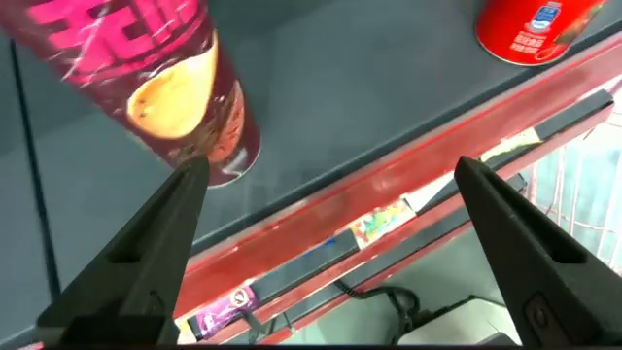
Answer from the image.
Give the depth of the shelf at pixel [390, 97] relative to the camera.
Roughly 22.4 centimeters from the viewpoint.
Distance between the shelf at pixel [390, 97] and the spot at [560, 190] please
114.4 centimeters or so.
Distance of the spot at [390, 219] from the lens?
It's about 60.4 centimeters away.
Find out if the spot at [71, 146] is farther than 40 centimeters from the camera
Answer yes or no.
no
